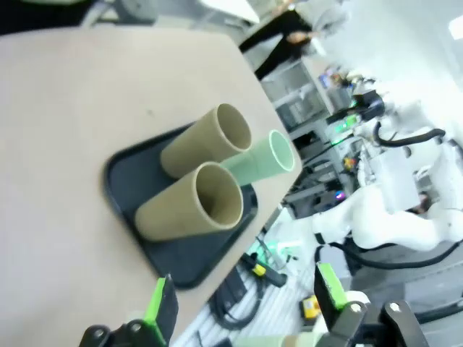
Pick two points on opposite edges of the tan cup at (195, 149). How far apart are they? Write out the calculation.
Actual span ~ 16.9 cm
Edge pixels: (163, 169), (245, 120)
Span in pixels = sqrt((245 - 163)**2 + (169 - 120)**2) = 96 px
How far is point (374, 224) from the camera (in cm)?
68.1
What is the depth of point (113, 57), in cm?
46.4
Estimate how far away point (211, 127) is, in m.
0.374
